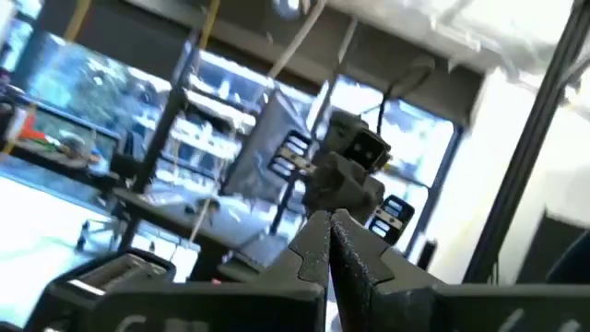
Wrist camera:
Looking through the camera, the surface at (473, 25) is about 273.0 cm away.
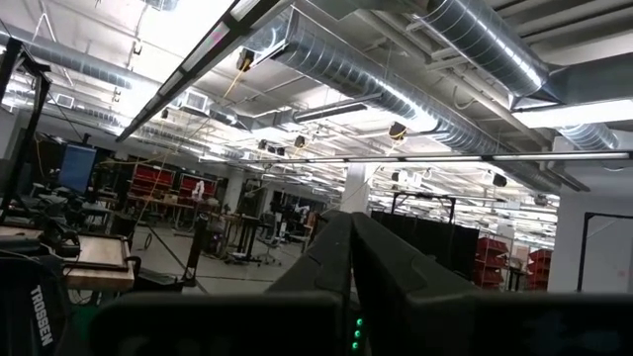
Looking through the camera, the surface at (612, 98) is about 232.2 cm away.
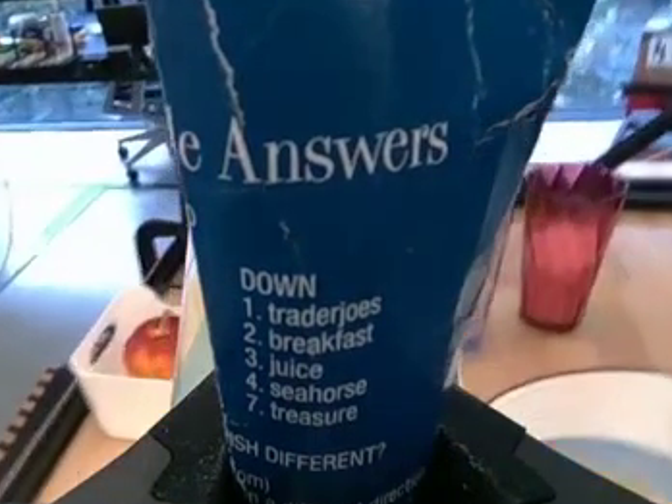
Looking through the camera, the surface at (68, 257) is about 246.7 cm away.
